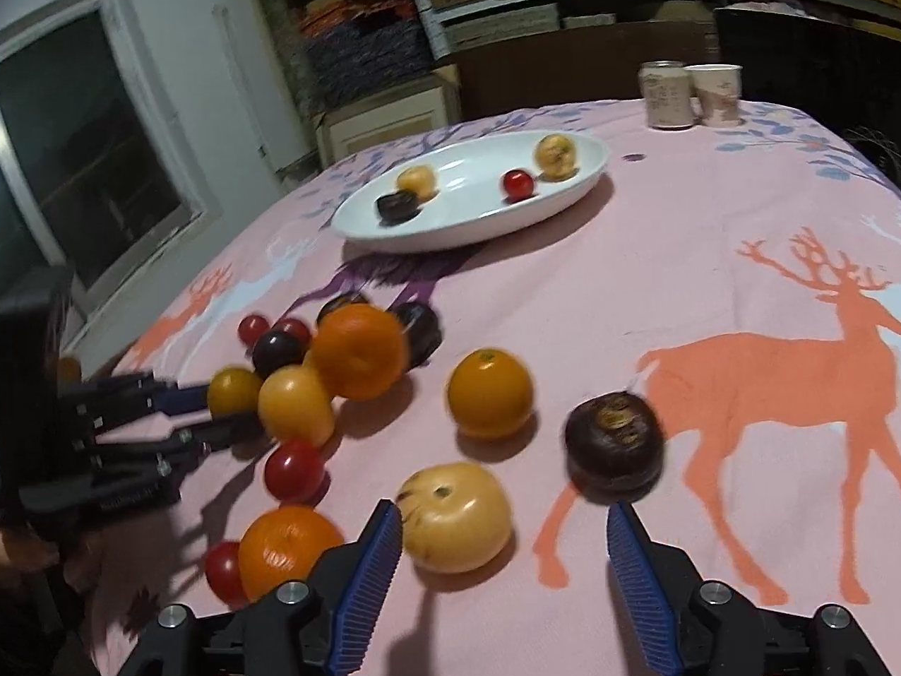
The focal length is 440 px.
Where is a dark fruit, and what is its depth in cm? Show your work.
Position in the image: (612, 447)
Endpoints: (565, 456), (664, 440)
Apparent span = √((664 - 565)² + (456 - 440)²) = 100 px
Physical span ≈ 3.7 cm
Distance from the camera = focal length · physical span / apparent span = 440 · 3.7 / 100 = 16.3 cm
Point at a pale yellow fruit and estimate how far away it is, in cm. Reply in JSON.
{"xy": [457, 518], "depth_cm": 13.5}
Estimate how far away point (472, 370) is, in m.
0.171
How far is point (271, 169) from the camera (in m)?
1.352
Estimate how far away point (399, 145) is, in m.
0.674
